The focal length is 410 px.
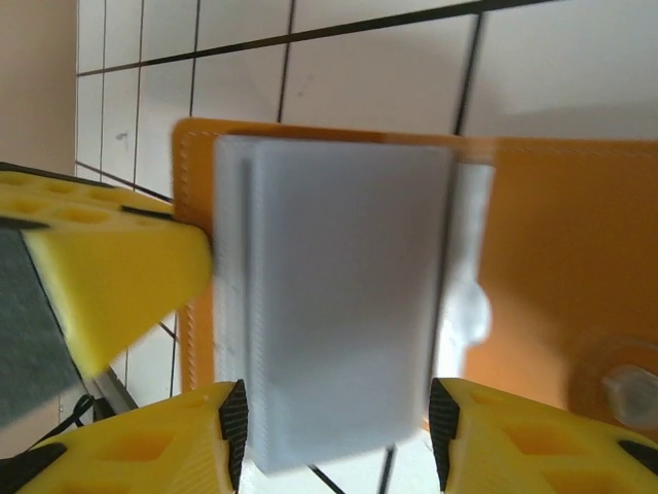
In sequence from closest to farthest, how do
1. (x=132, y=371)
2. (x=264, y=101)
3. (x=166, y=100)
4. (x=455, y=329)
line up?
(x=455, y=329)
(x=264, y=101)
(x=166, y=100)
(x=132, y=371)

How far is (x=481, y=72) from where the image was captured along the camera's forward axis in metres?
0.129

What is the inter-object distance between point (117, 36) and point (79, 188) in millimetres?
335

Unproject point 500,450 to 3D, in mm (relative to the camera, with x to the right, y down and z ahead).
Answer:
(26, 30, 61)

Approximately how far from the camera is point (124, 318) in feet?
0.298

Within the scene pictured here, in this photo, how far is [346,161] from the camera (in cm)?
10.3

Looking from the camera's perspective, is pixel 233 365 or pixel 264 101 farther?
pixel 264 101

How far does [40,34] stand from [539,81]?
0.605m

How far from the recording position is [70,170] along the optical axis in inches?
20.39

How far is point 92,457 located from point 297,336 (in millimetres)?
56

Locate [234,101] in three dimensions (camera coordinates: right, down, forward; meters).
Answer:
(-0.054, -0.086, 0.233)

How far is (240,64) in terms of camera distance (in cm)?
22.7

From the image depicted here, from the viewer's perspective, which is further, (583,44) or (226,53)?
(226,53)

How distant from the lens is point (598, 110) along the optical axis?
0.349ft

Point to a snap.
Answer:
(629, 391)

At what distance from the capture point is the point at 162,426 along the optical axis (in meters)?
0.070

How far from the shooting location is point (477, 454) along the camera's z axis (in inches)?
2.56

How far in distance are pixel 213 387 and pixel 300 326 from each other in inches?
1.18
